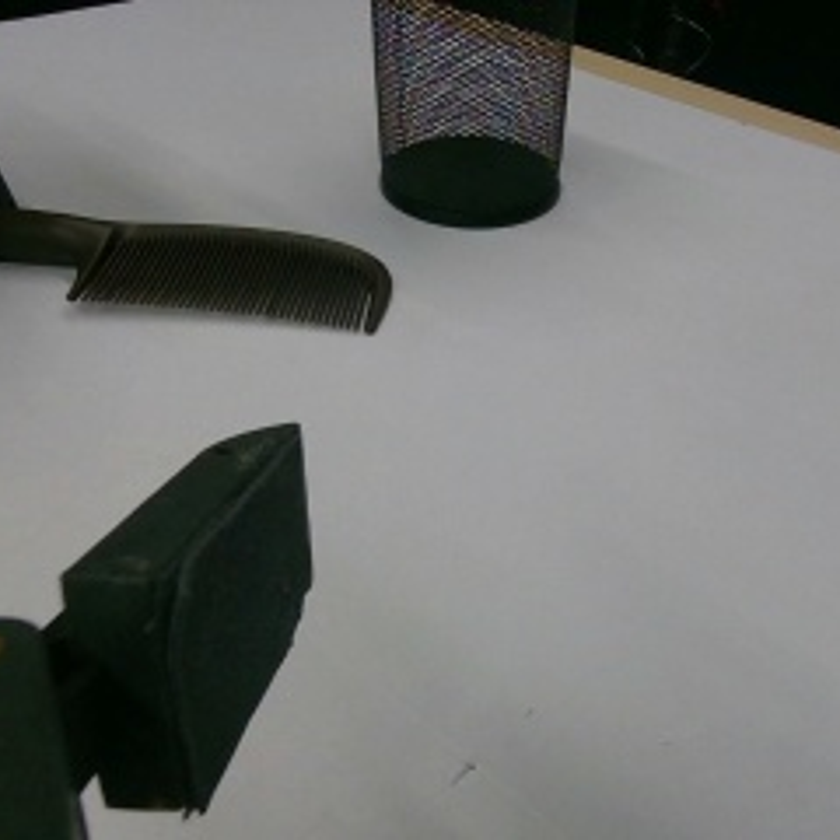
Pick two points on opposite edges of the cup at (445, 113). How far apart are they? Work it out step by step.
Physical size ≈ 7.6 cm
Opposite edges: (379, 113), (565, 113)
Size in pixels = 565 − 379 = 186 px
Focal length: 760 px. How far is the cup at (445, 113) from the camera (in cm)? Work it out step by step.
Depth = focal length × physical size ÷ size in pixels = 760 × 7.6 ÷ 186 = 31.1 cm
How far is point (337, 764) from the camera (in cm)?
15.7
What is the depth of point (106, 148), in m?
0.35
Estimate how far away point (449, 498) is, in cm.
21.3
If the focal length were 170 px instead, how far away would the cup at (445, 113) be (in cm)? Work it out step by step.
Depth = focal length × physical size ÷ size in pixels = 170 × 7.6 ÷ 186 = 6.9 cm
